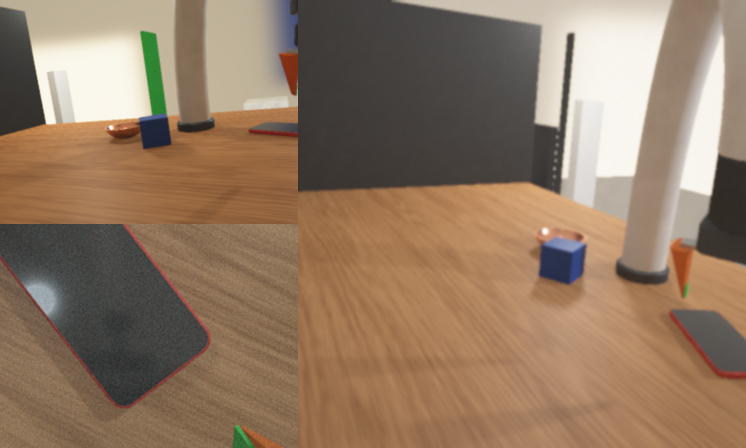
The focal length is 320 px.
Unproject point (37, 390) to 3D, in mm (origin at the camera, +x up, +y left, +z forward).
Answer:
(-35, 72, 197)

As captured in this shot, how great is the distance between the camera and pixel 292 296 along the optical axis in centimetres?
21.1

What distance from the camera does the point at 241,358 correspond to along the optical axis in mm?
209

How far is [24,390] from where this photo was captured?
0.643ft

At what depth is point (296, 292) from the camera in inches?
8.31

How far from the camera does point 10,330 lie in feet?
0.64

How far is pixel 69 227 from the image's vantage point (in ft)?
0.61

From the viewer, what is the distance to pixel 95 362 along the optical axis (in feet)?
0.63

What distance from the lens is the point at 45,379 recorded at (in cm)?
19.7

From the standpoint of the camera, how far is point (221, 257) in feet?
0.67
